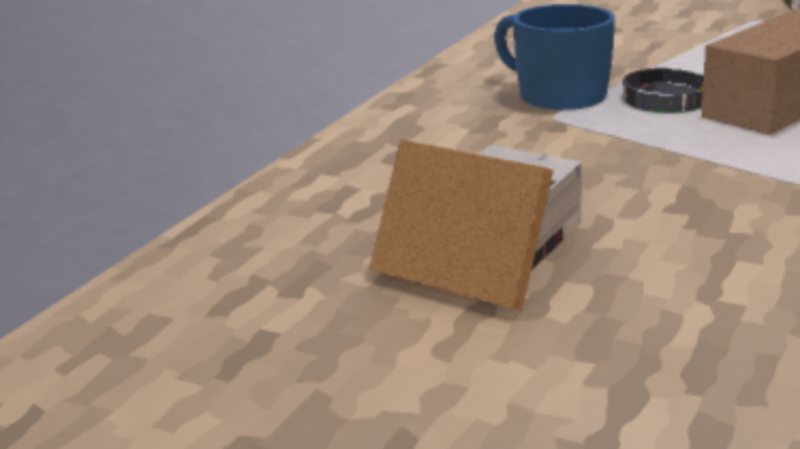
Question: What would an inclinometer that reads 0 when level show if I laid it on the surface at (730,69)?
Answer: About 90 deg

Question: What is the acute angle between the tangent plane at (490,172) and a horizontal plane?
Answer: About 59 deg

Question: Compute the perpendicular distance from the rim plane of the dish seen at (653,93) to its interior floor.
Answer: About 12 millimetres

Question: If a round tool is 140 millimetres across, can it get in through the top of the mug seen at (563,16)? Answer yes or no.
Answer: No

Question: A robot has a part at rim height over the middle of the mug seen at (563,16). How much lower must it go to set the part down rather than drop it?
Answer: About 63 millimetres

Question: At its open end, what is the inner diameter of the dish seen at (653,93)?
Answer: About 61 millimetres

